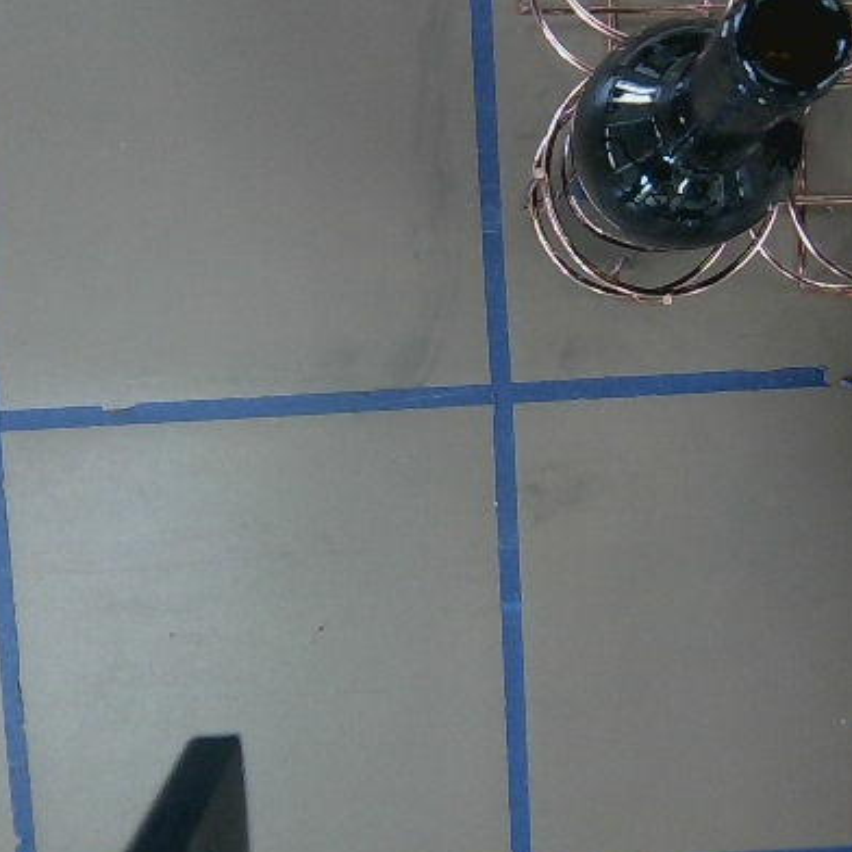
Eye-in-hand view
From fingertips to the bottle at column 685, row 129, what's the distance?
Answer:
approx. 7.0 inches
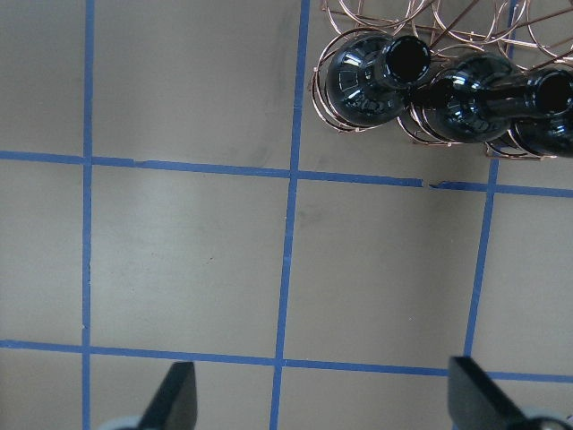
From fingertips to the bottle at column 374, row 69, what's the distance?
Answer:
approx. 8.4 inches
